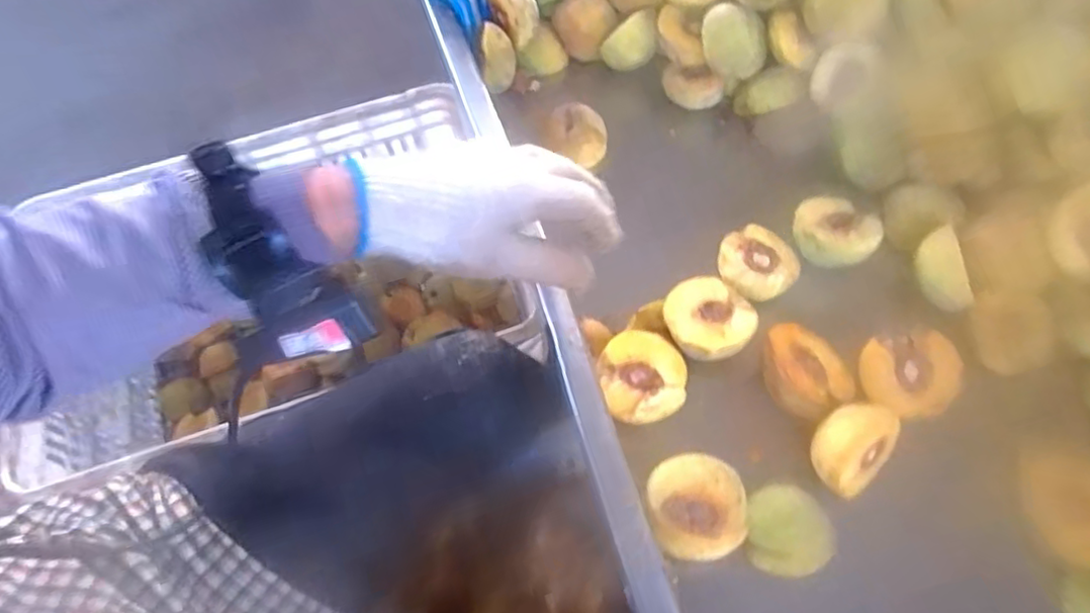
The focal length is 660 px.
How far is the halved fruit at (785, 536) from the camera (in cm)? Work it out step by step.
Edges: (791, 484), (791, 578)
True size ≈ 5.8 cm
Size in the image = 578 − 484 = 94 px
Distance = focal length × true size / size in the image = 660 × 5.8 / 94 = 40.7 cm
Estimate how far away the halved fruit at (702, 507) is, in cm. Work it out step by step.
Edges: (698, 452), (698, 562)
True size ≈ 6.5 cm
Size in the image = 562 − 452 = 110 px
Distance = focal length × true size / size in the image = 660 × 6.5 / 110 = 39.0 cm
